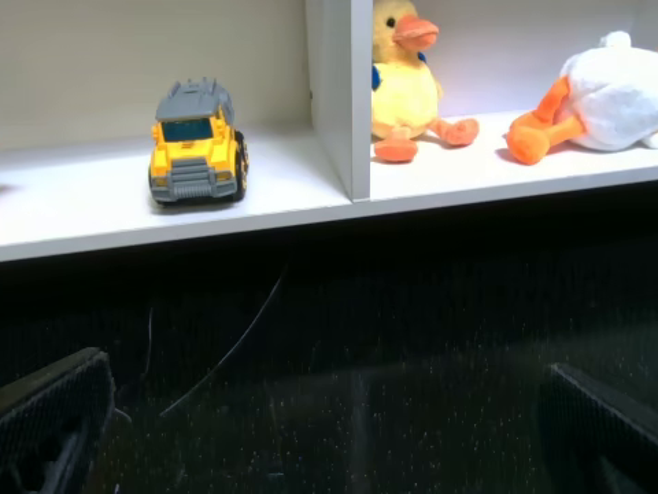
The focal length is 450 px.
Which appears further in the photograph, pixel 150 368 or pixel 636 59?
pixel 636 59

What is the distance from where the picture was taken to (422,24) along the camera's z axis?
340 mm

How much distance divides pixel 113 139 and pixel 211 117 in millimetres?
201

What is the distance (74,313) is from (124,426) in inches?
5.40

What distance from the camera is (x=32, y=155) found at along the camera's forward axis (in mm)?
405

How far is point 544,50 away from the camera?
0.422 m

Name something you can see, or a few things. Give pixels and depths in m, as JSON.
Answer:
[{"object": "yellow truck", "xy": [198, 142], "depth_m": 0.294}, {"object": "yellow plush duck", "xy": [410, 76], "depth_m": 0.356}, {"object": "white plush duck", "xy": [618, 102], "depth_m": 0.328}]

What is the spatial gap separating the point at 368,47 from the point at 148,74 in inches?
10.00

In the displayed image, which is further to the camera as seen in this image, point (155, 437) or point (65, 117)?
point (65, 117)

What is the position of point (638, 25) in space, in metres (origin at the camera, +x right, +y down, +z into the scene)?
(0.279, -0.201, 0.420)

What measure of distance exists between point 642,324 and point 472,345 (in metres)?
0.124

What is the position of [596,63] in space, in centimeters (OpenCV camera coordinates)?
(19.4, -13.3, 33.3)

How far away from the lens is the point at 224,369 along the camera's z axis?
302mm

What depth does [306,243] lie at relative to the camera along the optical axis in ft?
1.416

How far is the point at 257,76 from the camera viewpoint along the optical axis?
1.412ft

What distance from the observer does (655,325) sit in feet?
1.067

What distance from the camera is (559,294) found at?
0.358m

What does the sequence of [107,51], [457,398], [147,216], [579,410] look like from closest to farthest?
1. [579,410]
2. [457,398]
3. [147,216]
4. [107,51]
